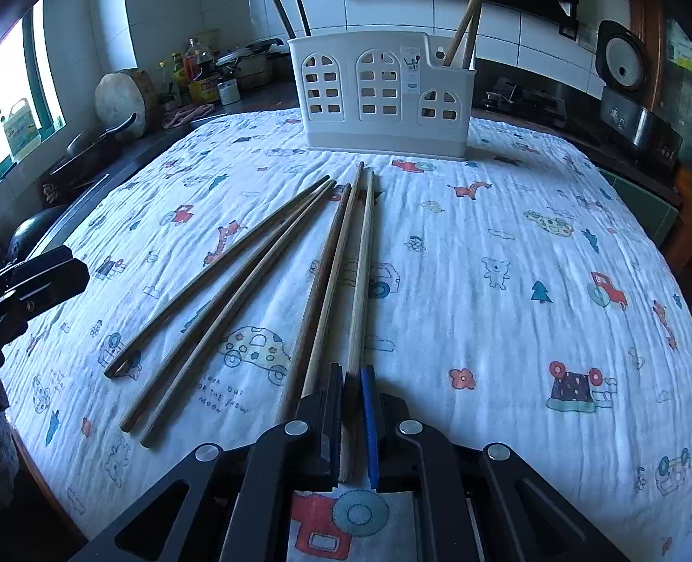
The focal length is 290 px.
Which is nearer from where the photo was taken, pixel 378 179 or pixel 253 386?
pixel 253 386

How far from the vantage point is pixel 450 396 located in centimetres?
11.7

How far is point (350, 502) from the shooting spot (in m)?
0.089

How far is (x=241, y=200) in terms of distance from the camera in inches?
9.76

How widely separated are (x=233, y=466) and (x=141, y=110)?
3.298 feet

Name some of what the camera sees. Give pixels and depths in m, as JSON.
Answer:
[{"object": "table", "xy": [511, 274], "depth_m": 0.163}]

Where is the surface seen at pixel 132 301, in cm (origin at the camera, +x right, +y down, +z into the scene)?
(-16.3, 1.2, 17.5)

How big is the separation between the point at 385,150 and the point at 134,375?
308 millimetres

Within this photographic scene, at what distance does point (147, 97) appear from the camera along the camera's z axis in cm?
58.5

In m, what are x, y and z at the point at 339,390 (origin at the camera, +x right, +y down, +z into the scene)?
(-0.002, 0.036, 0.091)

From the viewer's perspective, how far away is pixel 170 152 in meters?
0.437

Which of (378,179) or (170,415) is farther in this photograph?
(378,179)

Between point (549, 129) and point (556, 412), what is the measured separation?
27.57 inches

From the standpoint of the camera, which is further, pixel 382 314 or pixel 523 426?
pixel 382 314

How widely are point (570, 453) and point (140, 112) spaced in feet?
3.632

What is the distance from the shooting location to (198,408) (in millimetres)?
119

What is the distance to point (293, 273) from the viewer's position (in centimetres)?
17.5

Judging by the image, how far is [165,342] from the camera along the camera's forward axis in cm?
14.8
